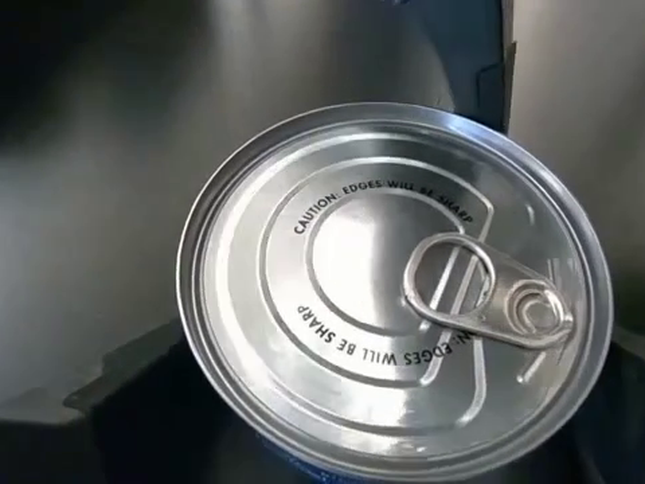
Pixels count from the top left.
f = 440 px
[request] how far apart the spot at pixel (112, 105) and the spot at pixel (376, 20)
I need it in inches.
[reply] 5.1
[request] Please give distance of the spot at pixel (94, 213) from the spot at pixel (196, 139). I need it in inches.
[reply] 1.8
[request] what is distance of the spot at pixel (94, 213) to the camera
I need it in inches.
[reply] 5.8
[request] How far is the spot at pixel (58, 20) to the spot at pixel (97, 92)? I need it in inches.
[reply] 2.6
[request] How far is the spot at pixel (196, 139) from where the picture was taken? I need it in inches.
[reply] 6.5
